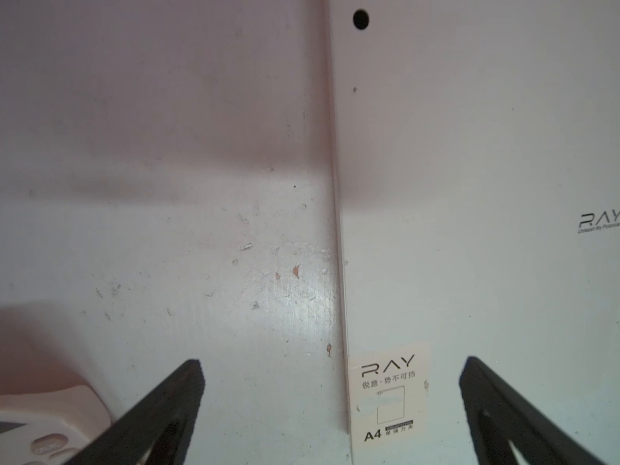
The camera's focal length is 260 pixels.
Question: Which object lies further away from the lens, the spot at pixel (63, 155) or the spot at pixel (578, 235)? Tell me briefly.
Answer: I think the spot at pixel (578, 235).

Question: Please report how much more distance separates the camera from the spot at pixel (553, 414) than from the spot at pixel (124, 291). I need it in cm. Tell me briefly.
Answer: The gap is 7 centimeters.

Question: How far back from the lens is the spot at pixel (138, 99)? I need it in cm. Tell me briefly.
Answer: Roughly 14 centimeters from the viewpoint.

